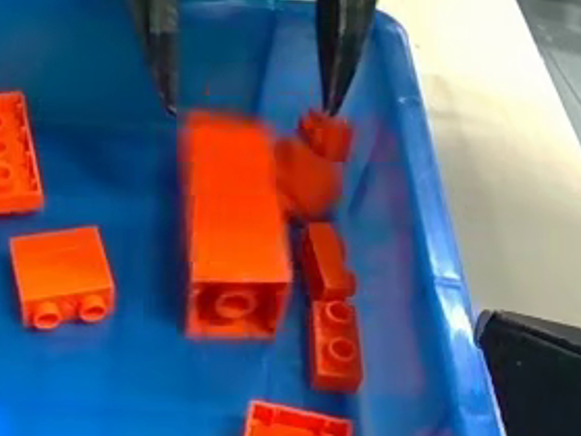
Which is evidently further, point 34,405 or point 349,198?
point 349,198

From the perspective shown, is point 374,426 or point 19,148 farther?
point 19,148

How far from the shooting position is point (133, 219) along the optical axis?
29.1cm

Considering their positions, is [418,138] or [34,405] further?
[418,138]

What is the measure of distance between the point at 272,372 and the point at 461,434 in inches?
3.12

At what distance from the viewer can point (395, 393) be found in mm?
227

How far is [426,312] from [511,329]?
12.0 cm

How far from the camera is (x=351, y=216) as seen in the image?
0.952ft

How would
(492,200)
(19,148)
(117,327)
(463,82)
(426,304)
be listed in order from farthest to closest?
1. (463,82)
2. (492,200)
3. (19,148)
4. (117,327)
5. (426,304)

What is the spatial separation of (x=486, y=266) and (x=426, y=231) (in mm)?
87

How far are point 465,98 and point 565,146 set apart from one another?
1.87 inches

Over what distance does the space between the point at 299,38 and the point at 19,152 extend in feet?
0.363

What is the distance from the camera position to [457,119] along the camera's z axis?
38.2cm

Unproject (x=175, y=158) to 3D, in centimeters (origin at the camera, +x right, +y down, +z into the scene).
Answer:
(-4.4, -2.3, 31.7)

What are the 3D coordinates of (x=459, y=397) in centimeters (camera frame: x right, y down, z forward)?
(3.8, 4.2, 19.5)

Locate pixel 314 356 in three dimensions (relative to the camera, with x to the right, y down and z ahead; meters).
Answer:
(0.007, 0.043, 0.254)

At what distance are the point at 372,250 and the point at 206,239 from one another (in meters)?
0.053

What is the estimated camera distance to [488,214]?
0.337 m

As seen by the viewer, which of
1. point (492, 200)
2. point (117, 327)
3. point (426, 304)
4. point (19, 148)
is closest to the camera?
point (426, 304)

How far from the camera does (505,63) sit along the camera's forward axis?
42.4 cm

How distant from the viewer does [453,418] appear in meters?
0.193

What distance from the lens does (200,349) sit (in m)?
0.256

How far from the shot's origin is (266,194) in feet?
0.883
